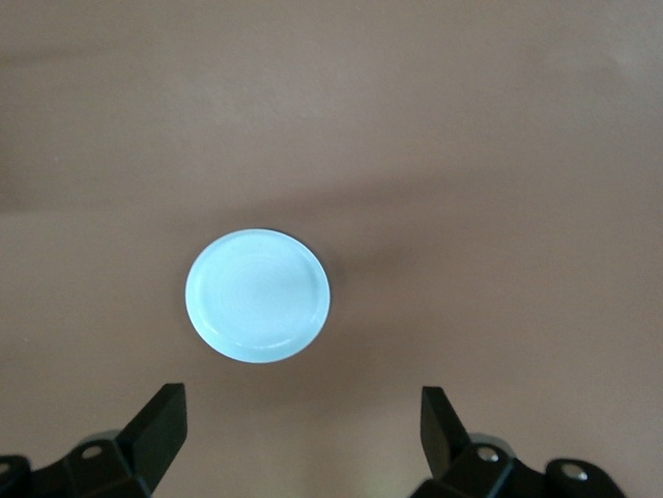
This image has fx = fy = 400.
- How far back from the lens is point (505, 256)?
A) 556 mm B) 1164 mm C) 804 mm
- A
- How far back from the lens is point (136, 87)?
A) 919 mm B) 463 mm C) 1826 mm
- B
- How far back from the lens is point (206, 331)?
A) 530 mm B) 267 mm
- A
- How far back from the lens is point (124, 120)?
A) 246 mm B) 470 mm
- B
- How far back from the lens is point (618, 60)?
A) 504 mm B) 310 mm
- A
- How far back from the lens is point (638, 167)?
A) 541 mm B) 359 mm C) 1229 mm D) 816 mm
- A
